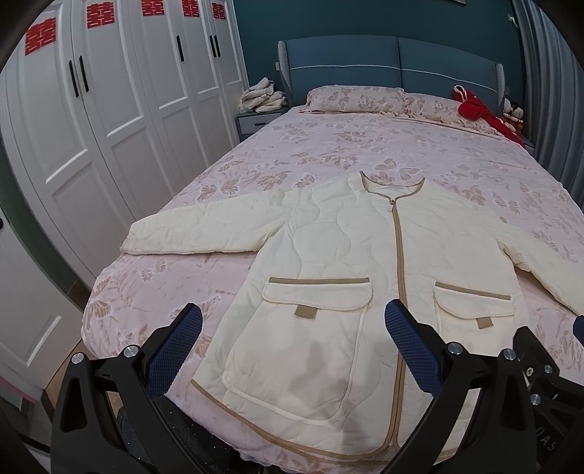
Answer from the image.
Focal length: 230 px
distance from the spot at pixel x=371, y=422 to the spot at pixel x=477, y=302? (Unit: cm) Straight line: 24.2 cm.
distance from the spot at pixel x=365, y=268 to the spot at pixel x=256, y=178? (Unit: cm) Straight line: 46.9 cm.
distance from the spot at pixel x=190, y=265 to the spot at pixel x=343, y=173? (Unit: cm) Straight line: 49.1 cm.
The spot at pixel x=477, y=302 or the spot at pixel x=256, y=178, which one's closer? The spot at pixel x=477, y=302, it seems.
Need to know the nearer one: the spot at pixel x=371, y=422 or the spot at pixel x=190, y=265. I'd say the spot at pixel x=371, y=422.
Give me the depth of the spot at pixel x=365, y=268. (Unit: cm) 35.0 cm from the camera.
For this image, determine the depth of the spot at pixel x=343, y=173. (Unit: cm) It's 64.3 cm away.
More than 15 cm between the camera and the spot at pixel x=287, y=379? Yes
